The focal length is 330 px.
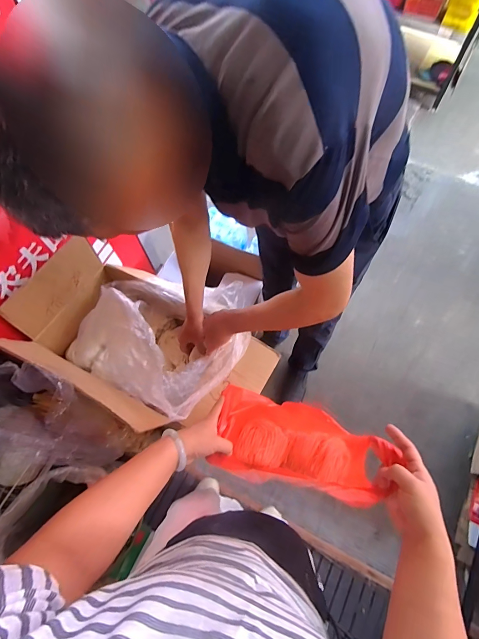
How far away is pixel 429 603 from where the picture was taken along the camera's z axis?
33.8 centimetres

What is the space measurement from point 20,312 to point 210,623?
0.886 metres

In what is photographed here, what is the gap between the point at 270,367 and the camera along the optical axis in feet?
2.978

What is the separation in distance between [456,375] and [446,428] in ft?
1.139

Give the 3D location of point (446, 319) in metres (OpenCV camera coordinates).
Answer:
(0.965, 0.008, 1.530)

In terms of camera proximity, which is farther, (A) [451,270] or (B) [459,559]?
(A) [451,270]

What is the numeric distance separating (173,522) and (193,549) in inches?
9.50

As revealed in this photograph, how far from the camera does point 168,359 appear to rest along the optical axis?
1.053m

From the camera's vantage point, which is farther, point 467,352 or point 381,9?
point 467,352

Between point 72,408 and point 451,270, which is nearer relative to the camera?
point 72,408

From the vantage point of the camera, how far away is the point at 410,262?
175.4 cm

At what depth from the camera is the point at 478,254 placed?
1.752m

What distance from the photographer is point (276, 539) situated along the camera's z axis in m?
0.525

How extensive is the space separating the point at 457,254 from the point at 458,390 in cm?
74.4

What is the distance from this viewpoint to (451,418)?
1300mm

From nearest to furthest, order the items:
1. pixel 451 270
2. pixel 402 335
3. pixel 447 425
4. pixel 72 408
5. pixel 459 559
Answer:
1. pixel 72 408
2. pixel 459 559
3. pixel 447 425
4. pixel 402 335
5. pixel 451 270

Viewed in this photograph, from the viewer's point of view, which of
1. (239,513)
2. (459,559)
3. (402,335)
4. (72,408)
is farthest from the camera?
(402,335)

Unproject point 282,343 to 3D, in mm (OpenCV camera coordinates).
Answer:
(201, 120, 1534)

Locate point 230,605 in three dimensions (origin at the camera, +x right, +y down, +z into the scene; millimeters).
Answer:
(-7, 228, 250)

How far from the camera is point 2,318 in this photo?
858 millimetres

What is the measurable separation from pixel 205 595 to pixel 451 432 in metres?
1.381

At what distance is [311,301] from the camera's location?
1.923ft

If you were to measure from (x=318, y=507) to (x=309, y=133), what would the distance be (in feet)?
4.343
